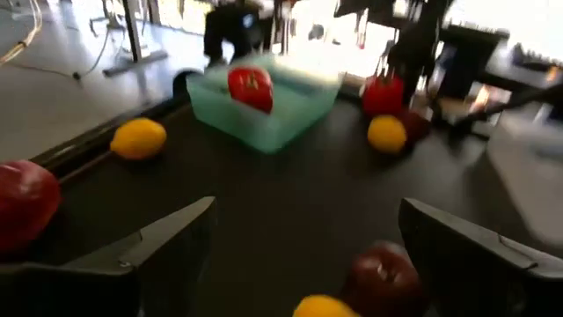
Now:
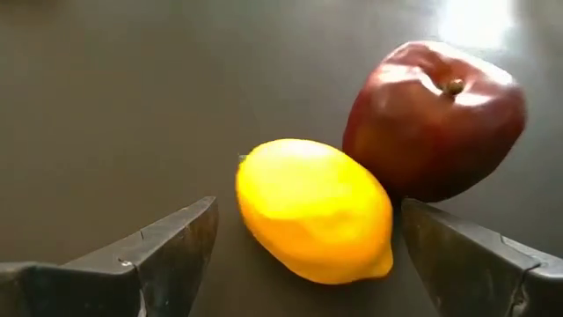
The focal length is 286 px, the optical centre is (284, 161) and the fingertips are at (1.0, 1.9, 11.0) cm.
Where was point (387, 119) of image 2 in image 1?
[365, 288]
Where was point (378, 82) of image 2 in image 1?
[361, 267]
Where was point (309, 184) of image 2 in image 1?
out of view
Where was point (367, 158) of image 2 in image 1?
[355, 304]
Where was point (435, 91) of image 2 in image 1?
[382, 276]
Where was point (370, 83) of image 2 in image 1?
[357, 266]
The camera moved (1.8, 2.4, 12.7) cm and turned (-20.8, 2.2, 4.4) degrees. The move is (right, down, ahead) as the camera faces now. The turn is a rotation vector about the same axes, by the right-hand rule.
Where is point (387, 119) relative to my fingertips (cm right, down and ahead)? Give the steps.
Match in image 1: (365, 288)
Lens distortion: small
Without the rotation = (365, 288) rotated by (20.8, -2.2, -4.4) degrees = (352, 171)
Shift in y = 171 - 119 = 52 px
Pixels from centre = 171 - 161 = 10 px
Depth = (focal length * move down - pixels from centre * move ahead) / shift = (286 * 2.4 - 10 * 12.7) / 52 = (686.4 - 127) / 52 = 559.4 / 52 = 10.8 cm
Right of the camera = (x - centre x) * depth / focal length = (387 - 284) * 10.8 / 286 = 3.9 cm
Down from the camera = (y - centre y) * depth / focal length = (119 - 161) * 10.8 / 286 = -1.6 cm
From the fingertips = (right, down, depth) - fingertips = (3.9, -1.6, 10.8) - (1.0, 1.9, 11.0) = (2.9, -3.5, -0.2) cm
Between the fingers? no
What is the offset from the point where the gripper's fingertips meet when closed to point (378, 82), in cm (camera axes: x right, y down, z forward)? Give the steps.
Match in image 1: (361, 267)
Lens distortion: small
Without the rotation = (361, 267) rotated by (20.8, -2.2, -4.4) degrees = (349, 153)
Shift in y = 153 - 82 = 71 px
Pixels from centre = 153 - 161 = -8 px
Depth = (focal length * move down - pixels from centre * move ahead) / shift = (286 * 2.4 - (-8) * 12.7) / 71 = (686.4 - (-101.6)) / 71 = 788 / 71 = 11.1 cm
Right of the camera = (x - centre x) * depth / focal length = (378 - 284) * 11.1 / 286 = 3.6 cm
Down from the camera = (y - centre y) * depth / focal length = (82 - 161) * 11.1 / 286 = -3.1 cm
From the fingertips = (right, down, depth) - fingertips = (3.6, -3.1, 11.1) - (1.0, 1.9, 11.0) = (2.6, -5.0, 0.1) cm
Between the fingers? no
